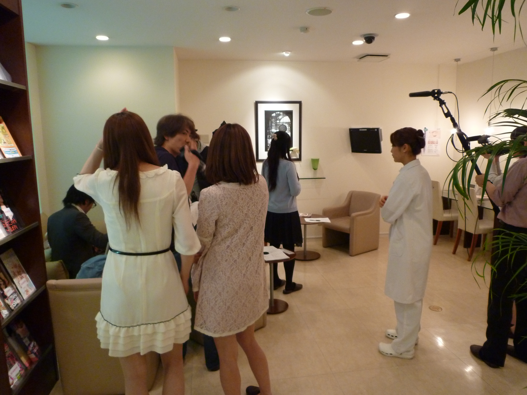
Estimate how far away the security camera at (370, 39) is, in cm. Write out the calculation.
Opposite edges: (361, 35), (376, 35)
Actual span ≈ 16.4 cm
Apparent span = 376 - 361 = 15 px
Focal length ≈ 380 px
Distance = focal length * actual span / apparent span = 380 * 16.4 / 15 = 415.5 cm
